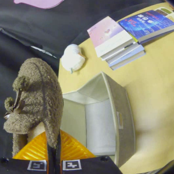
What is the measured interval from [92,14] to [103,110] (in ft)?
2.23

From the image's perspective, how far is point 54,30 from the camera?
2.219ft

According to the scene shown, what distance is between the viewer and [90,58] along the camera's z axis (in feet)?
1.85

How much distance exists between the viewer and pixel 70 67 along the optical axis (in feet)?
1.82

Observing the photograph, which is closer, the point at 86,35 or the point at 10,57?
the point at 10,57

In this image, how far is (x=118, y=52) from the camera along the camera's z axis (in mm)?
366

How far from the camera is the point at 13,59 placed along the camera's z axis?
595 mm

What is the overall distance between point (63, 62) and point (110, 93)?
42.7 cm

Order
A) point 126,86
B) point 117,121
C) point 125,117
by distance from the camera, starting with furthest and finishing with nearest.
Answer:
1. point 126,86
2. point 125,117
3. point 117,121

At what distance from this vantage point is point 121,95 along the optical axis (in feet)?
0.91

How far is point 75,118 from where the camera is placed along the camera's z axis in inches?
14.64

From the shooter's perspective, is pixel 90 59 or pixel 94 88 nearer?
pixel 94 88

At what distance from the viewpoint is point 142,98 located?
1.042 feet

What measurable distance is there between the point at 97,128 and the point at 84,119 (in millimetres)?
69

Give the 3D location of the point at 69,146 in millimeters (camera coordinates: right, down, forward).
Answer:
(-13, 68, 93)

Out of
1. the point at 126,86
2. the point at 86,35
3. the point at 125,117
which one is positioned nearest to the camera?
the point at 125,117

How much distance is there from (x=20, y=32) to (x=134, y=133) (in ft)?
3.19

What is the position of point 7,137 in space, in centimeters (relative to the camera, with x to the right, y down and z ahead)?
(-42.9, 34.0, 42.4)

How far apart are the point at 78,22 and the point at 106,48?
1.505 feet

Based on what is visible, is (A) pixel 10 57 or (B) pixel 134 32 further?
(A) pixel 10 57

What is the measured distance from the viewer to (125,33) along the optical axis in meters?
0.33

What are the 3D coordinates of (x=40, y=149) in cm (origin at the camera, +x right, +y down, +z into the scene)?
(-3.9, 6.9, 8.0)

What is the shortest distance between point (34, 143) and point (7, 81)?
0.62 meters
